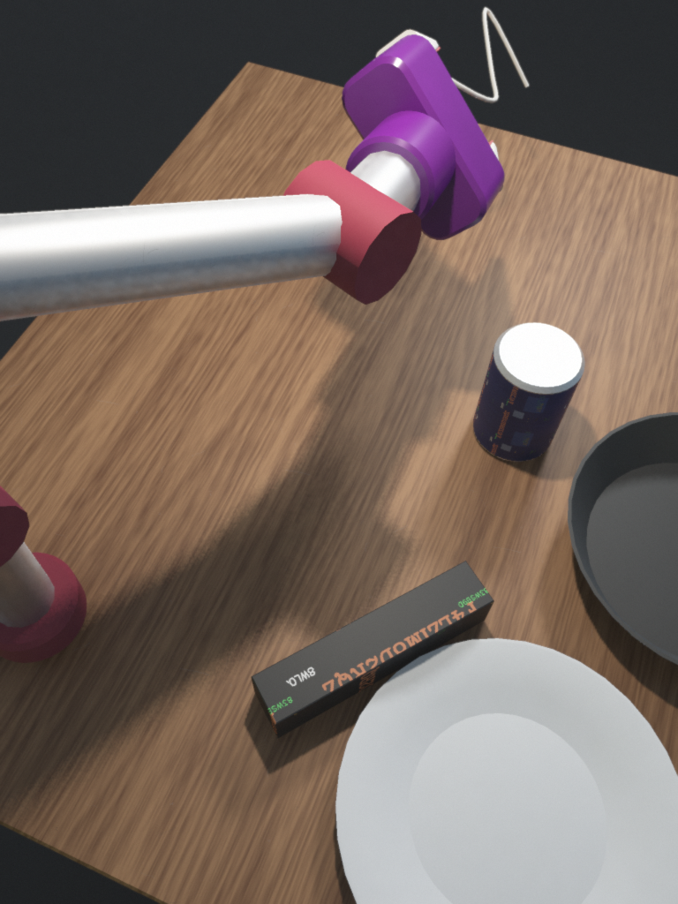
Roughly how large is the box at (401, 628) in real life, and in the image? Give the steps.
Real size ≈ 18.7 cm
Endpoints: (263, 707), (481, 583)
Apparent size = √((481 − 263)² + (707 − 583)²) = 251 px
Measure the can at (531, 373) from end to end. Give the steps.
Real size ≈ 12.4 cm
Endpoints: (495, 455), (553, 327)
Apparent size = √((553 − 495)² + (455 − 327)²) = 141 px
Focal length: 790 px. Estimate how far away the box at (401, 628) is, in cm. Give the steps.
Depth = focal length × real size / apparent size = 790 × 18.7 / 251 = 58.9 cm
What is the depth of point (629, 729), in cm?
57.5
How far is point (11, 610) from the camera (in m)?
0.560
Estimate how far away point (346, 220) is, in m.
0.448
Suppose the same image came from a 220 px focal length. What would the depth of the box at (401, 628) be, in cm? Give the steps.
Depth = focal length × real size / apparent size = 220 × 18.7 / 251 = 16.4 cm
